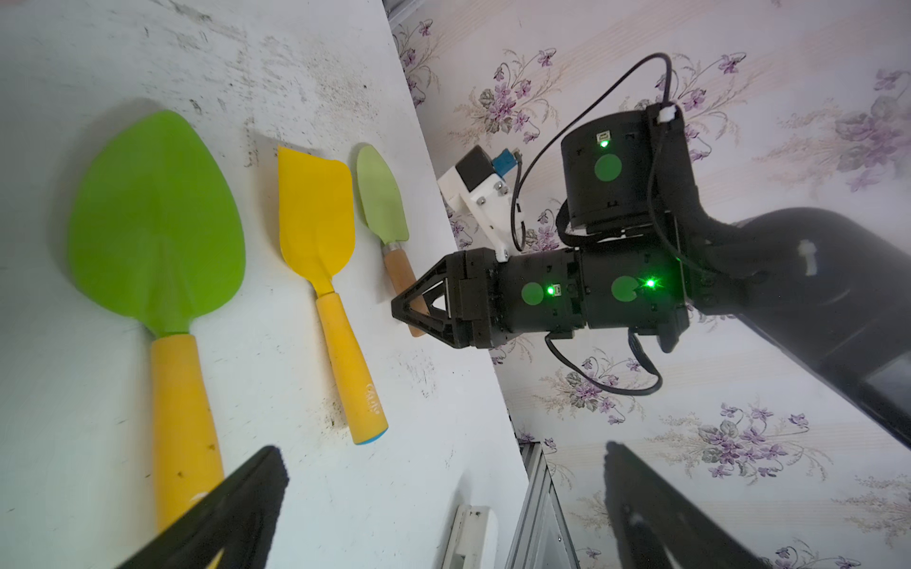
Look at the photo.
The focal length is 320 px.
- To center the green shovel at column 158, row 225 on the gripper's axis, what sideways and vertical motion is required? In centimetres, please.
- 15.0 cm to the left / 3.8 cm up.
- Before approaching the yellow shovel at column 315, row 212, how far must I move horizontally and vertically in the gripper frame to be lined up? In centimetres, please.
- 10.2 cm to the left / 2.2 cm up.
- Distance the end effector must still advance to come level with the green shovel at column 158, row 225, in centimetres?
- 9.5 cm.
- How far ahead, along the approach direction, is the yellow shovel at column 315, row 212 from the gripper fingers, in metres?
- 0.174 m.
